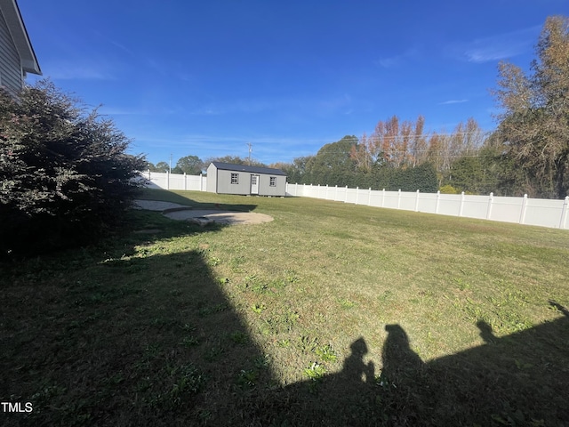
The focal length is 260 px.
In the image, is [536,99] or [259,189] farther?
[259,189]

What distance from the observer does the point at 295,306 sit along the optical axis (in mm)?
2920

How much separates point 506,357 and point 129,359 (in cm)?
307

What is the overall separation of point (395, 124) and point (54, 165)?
40369mm

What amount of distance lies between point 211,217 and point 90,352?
688 cm

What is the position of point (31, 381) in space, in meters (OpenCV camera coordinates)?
(-1.58, 1.05, 1.65)

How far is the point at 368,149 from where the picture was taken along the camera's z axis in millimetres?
40500

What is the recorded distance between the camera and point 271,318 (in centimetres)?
264

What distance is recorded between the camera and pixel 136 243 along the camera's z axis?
4891 mm

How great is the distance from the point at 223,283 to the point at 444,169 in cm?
3687

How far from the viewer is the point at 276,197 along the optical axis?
2925cm

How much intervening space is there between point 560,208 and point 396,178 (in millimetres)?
15920

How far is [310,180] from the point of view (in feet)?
136

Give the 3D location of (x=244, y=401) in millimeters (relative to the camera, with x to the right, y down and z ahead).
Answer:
(-252, 1170, 1636)

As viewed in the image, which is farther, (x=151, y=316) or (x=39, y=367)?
(x=151, y=316)

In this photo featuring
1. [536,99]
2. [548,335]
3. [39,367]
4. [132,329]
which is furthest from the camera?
[536,99]

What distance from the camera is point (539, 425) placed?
1.61 m

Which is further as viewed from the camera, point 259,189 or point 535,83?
point 259,189

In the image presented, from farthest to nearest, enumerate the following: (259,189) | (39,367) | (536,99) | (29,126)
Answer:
(259,189), (536,99), (29,126), (39,367)

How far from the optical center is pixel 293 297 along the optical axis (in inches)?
123

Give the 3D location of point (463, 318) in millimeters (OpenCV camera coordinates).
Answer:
(2008, 1171, 2945)

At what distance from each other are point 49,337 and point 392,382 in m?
2.65

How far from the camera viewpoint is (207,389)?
1.70 metres
